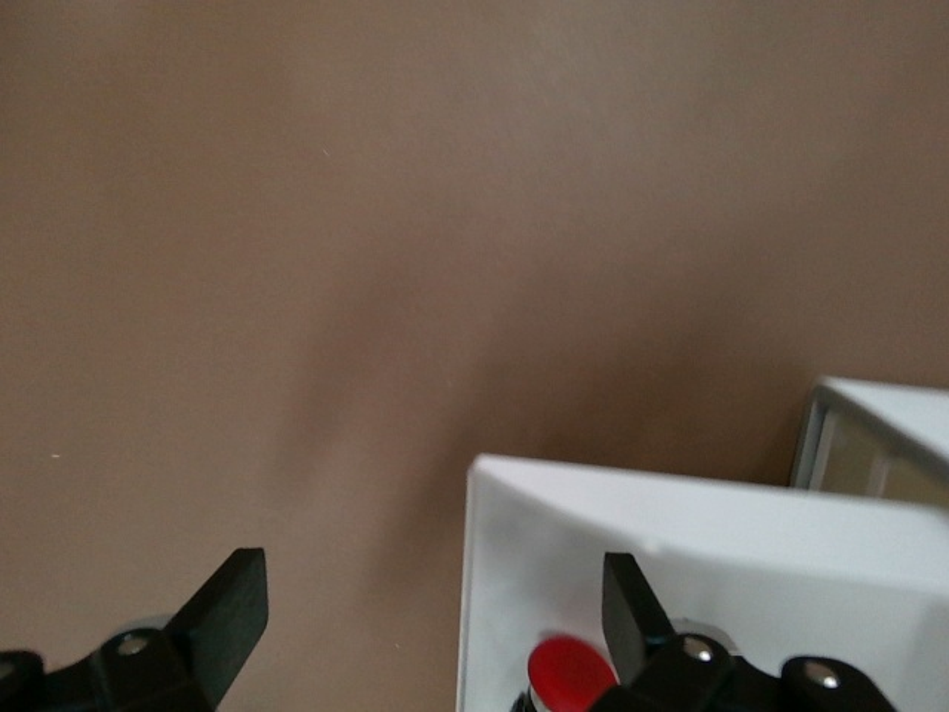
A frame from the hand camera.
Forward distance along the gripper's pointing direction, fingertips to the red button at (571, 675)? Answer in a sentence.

Measured along the approach axis, the fingertips are short of the red button at (571, 675) by 5.7 cm.

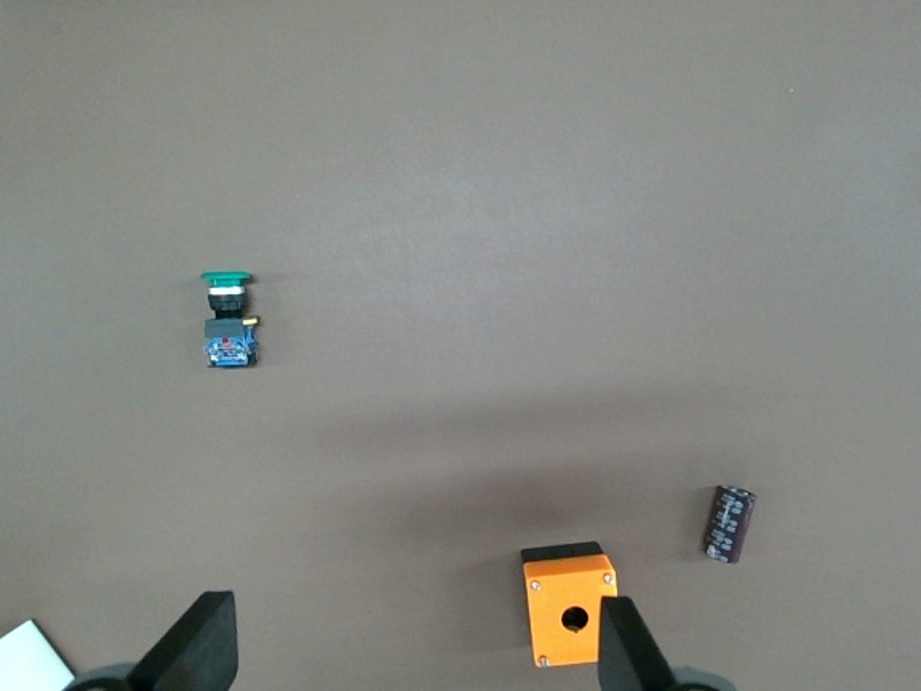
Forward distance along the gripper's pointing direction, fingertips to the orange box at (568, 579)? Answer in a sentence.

Measured along the approach axis, the fingertips are short of the orange box at (568, 579) by 32.2 cm.

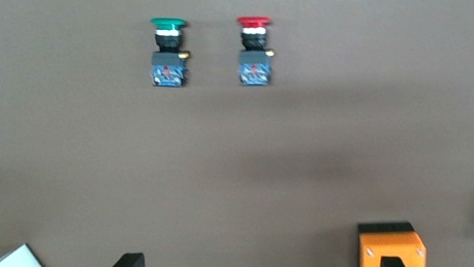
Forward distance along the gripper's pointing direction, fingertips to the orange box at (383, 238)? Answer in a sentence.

Measured along the approach axis, the fingertips are short of the orange box at (383, 238) by 31.8 cm.

